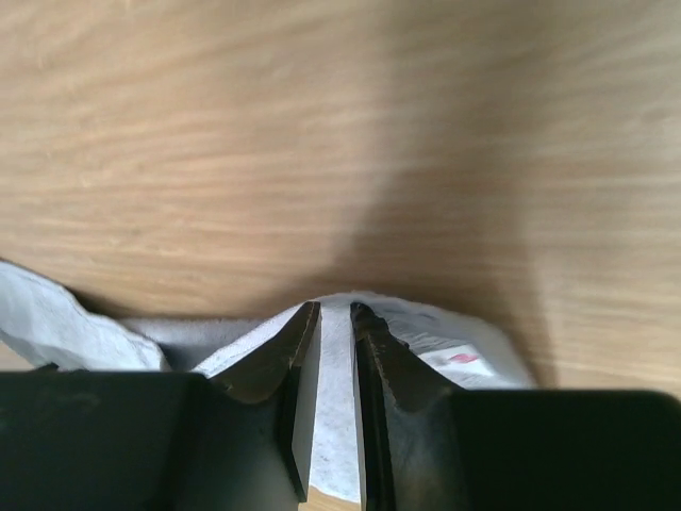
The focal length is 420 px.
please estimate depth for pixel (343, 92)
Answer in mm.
About 118 millimeters.
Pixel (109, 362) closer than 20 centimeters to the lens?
no
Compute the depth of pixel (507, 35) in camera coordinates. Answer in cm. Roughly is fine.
It's roughly 9 centimeters from the lens.
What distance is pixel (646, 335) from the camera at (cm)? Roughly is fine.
Maybe 12 centimeters.
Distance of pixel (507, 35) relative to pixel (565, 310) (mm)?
Straight line: 84 millimeters.
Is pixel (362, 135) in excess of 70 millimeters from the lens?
yes
